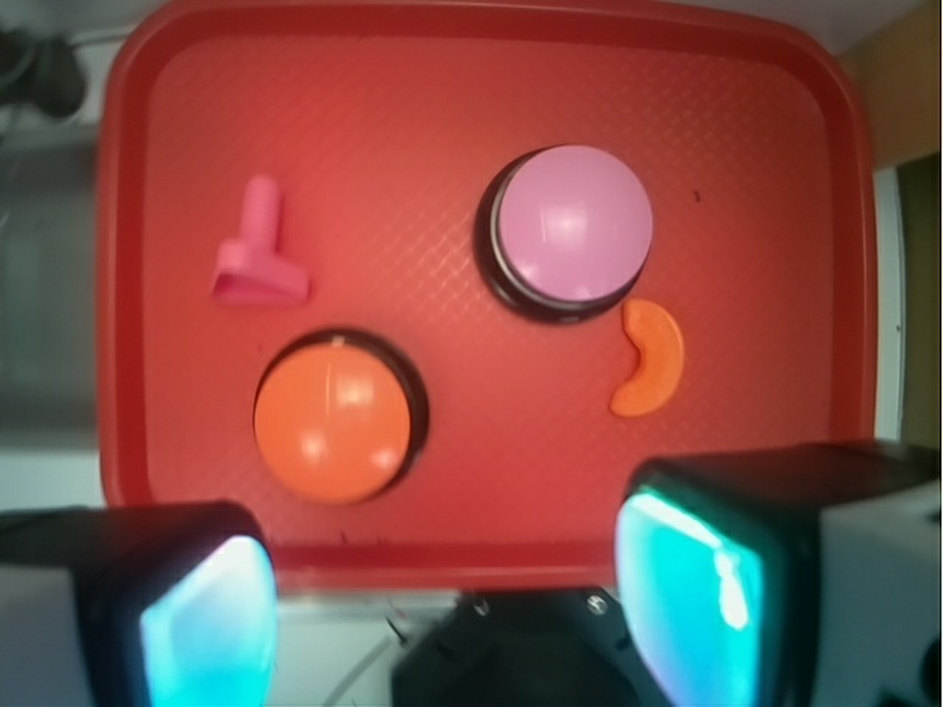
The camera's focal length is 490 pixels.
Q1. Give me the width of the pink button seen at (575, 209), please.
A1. approximately 7.1 centimeters

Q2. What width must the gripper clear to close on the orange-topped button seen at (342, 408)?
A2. approximately 7.8 centimeters

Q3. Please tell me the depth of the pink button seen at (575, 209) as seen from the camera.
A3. approximately 21.6 centimeters

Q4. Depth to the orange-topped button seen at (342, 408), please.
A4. approximately 21.2 centimeters

